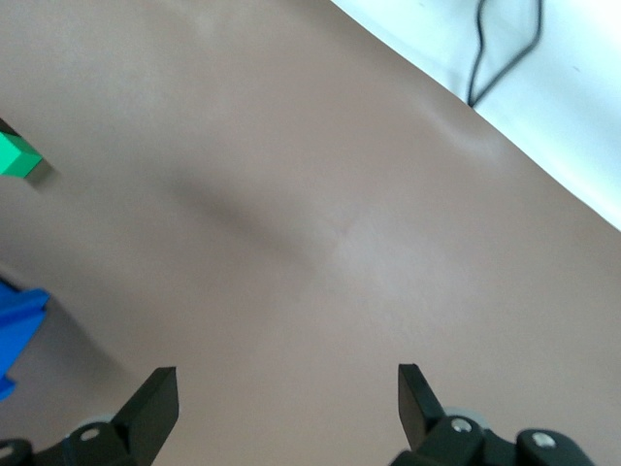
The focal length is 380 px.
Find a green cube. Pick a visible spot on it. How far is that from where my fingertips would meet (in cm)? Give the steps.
Where the fingertips would meet: at (288, 371), depth ≈ 16.4 cm
Green cube: at (17, 157), depth ≈ 42.5 cm
Forward = object depth − fingertip depth = 42.5 − 16.4 = 26.1 cm
Right of the fingertips ≈ -32.7 cm
Down from the fingertips ≈ -14.8 cm
Distance = √(forward² + right² + down²) = √(26.1² + (-32.7)² + (-14.8)²) = 44.4 cm
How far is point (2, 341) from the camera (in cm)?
39.0
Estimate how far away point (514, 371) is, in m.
0.476
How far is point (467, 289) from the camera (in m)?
0.471
